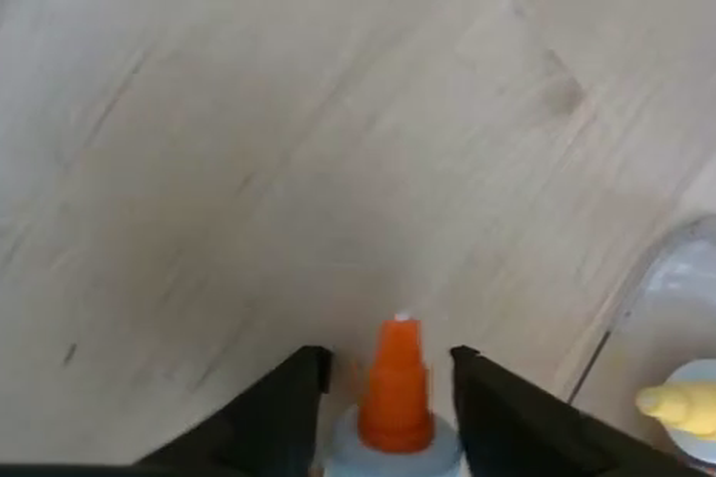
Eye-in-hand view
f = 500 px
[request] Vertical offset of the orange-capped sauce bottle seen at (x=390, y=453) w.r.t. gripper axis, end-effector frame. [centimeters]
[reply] down by 0.4 centimetres
